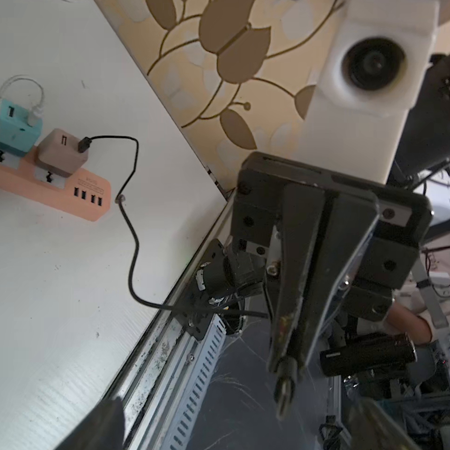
Operator: Quick one: in the hand's frame, is the teal adapter up or down from the tool line, and how far, in cm? No need to be exact.
Robot: You need 3 cm up.
Operator: What's the lateral misalignment of the orange power strip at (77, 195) relative to the jaws, in cm? No need to be exact.
Robot: 20 cm left.
Operator: To center the gripper on the teal adapter, go left or right?
Robot: Left, judging by the image.
Operator: Distance the end effector must still advance to draw even with the orange power strip, in cm? No need to be exact.
Robot: That'd be 31 cm.
Operator: What's the forward offset of the teal adapter from the fingertips along the tool axis, in cm? No need to be exact.
Robot: 27 cm.
